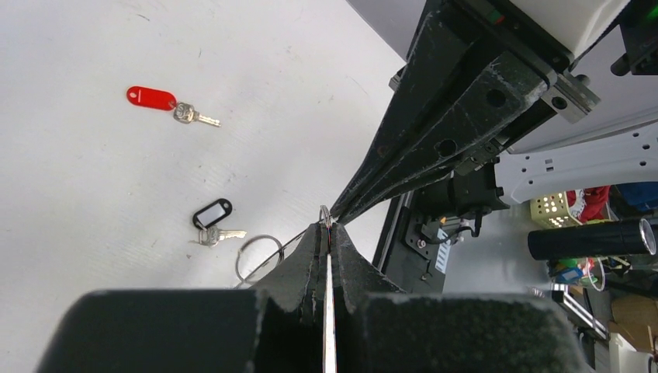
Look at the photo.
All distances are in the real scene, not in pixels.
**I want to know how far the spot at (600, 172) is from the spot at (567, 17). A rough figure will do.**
about 365 mm

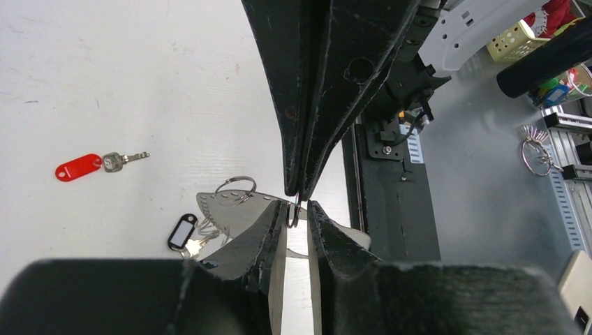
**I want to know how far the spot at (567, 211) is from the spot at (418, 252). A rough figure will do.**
about 404 mm

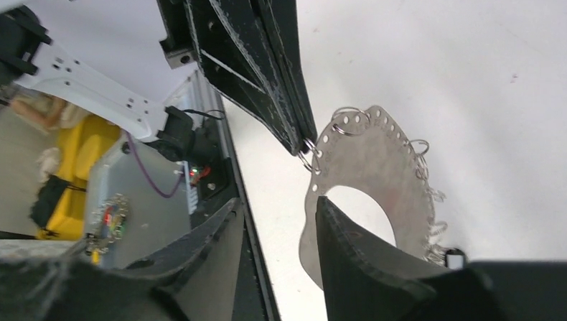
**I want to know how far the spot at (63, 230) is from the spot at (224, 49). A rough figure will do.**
about 2584 mm

